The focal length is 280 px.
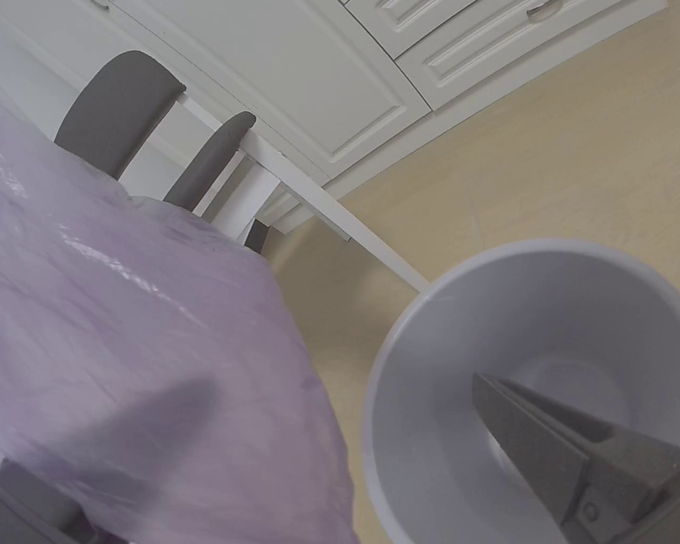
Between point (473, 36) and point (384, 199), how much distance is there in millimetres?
500

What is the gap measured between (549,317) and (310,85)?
748mm

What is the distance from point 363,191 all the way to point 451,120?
1.186 feet

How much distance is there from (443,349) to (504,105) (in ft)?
2.301

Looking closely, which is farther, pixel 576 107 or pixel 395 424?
pixel 576 107

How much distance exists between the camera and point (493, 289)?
0.213 metres

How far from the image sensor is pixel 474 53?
51.8 centimetres

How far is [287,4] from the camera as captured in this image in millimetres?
470

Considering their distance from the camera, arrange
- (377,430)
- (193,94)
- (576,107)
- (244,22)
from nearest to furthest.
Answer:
(377,430), (576,107), (244,22), (193,94)

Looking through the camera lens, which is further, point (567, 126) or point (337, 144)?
point (337, 144)

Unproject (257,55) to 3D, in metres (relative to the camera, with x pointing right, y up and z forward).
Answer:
(-0.221, 0.564, 0.584)

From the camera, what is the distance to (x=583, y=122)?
392mm

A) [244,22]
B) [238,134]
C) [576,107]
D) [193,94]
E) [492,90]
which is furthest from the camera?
[193,94]

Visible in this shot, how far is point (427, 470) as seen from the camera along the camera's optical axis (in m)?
0.208

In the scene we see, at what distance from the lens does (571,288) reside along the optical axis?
174 mm

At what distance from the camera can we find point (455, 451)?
0.252 meters

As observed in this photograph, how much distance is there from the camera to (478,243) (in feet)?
1.599

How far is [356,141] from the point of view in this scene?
78.7 cm

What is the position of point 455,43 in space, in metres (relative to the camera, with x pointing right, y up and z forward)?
(0.284, 0.545, 0.508)

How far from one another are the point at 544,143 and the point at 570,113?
0.101 m

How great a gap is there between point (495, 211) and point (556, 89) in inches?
15.04

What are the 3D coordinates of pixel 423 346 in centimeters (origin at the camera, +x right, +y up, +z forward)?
(7.3, -6.7, 23.8)

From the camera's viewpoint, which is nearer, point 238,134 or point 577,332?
point 577,332
